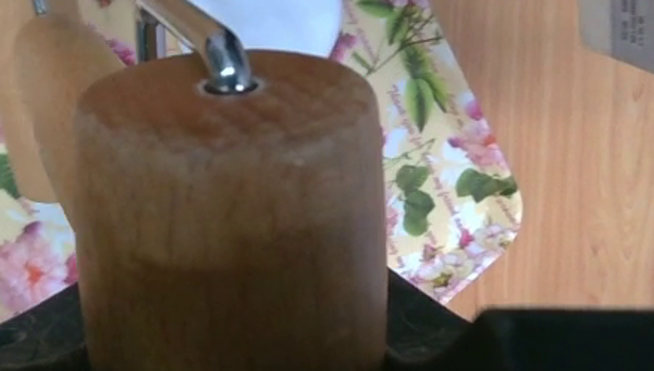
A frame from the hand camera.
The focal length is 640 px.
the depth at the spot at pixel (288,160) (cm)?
roughly 6.2 cm
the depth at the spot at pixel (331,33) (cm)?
roughly 25.0 cm
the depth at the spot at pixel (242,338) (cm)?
roughly 6.6 cm
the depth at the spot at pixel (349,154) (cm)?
roughly 6.7 cm
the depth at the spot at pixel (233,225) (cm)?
roughly 6.2 cm
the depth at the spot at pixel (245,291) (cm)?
roughly 6.4 cm
